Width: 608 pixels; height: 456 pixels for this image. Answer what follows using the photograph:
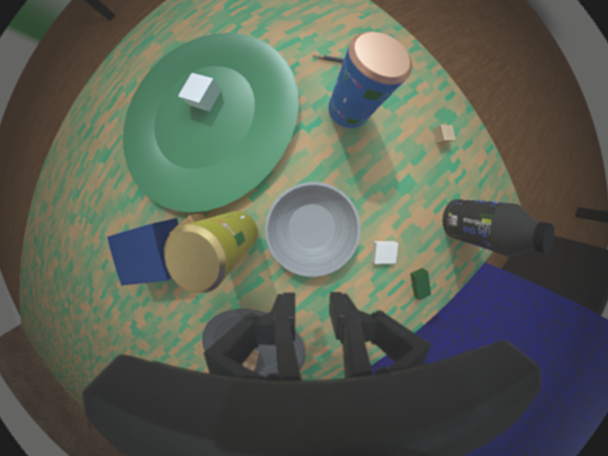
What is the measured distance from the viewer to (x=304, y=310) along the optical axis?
0.966 ft

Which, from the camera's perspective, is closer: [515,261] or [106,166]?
[106,166]

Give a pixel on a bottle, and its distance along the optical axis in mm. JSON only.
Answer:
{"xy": [496, 226], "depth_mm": 173}

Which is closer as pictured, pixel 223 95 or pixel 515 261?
pixel 223 95

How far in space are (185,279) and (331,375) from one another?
302mm

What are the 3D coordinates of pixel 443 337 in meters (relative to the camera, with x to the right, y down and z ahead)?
(0.393, 0.309, 0.488)

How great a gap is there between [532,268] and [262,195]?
5.468 ft

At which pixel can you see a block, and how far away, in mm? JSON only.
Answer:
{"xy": [385, 252], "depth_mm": 270}

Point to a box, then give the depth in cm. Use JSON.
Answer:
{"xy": [141, 253], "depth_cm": 21.4}

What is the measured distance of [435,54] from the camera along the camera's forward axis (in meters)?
0.900

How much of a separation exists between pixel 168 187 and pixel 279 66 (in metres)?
0.215

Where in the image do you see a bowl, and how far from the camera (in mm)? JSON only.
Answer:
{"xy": [312, 229], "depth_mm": 274}

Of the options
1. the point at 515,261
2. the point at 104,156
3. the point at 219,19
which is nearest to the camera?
the point at 219,19

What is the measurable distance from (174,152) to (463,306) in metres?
0.775

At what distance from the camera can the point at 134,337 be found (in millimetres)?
301

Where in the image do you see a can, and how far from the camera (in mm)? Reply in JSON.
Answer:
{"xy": [209, 250], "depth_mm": 142}

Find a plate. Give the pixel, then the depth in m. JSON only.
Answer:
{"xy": [218, 139], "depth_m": 0.254}

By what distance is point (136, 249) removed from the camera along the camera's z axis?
21.4 centimetres

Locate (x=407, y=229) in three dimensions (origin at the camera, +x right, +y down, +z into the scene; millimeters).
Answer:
(141, 1, 281)

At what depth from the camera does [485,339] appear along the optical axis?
1.220 ft

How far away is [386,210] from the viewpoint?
27.7cm

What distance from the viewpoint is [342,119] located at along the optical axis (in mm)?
232

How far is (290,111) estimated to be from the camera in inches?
9.48
